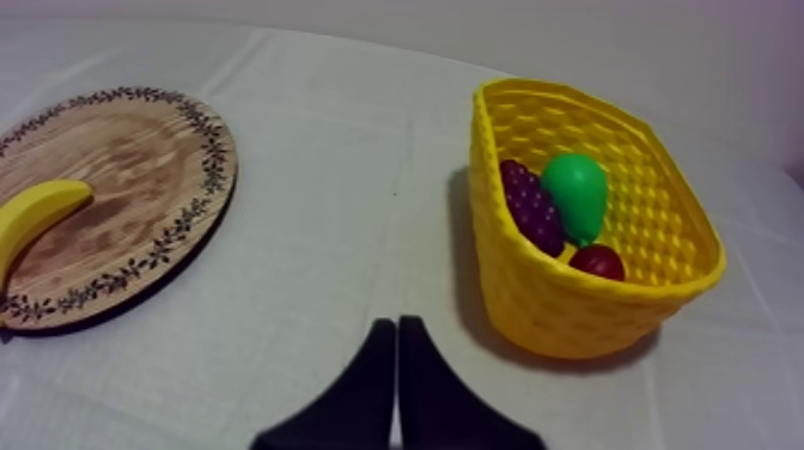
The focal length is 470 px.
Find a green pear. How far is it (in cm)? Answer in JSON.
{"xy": [578, 192], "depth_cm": 37.5}
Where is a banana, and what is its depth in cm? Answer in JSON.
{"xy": [31, 216], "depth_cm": 27.2}
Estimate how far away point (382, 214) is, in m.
0.378
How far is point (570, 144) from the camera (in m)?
0.416
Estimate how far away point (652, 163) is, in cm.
36.7
